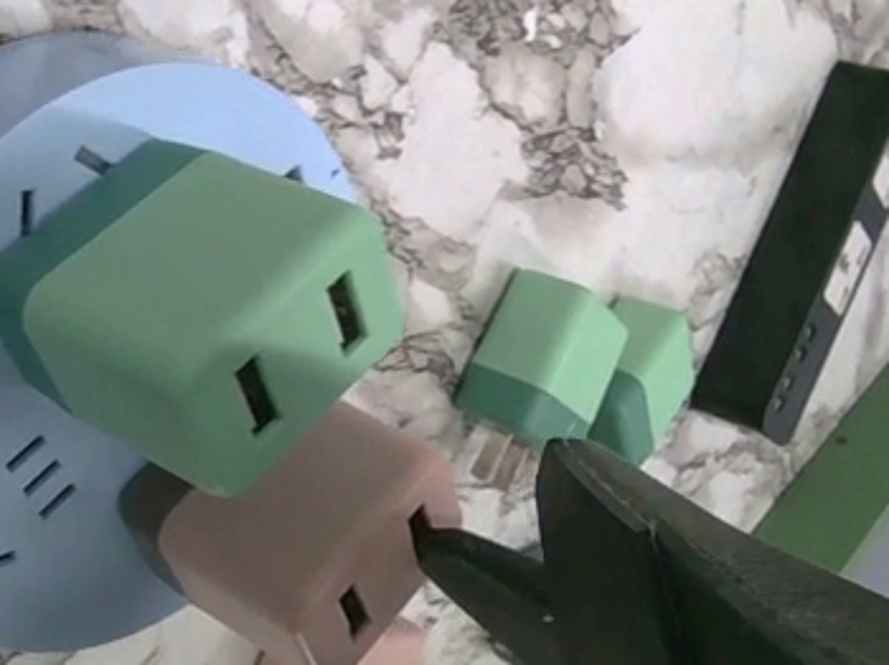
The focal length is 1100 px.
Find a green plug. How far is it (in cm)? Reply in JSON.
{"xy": [189, 300], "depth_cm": 15.0}
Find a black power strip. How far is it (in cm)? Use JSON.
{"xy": [862, 140], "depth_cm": 43.9}
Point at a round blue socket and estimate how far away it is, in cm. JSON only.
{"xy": [8, 133], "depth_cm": 16.5}
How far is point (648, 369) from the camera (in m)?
0.35
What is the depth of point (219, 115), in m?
0.20
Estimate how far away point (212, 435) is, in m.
0.15
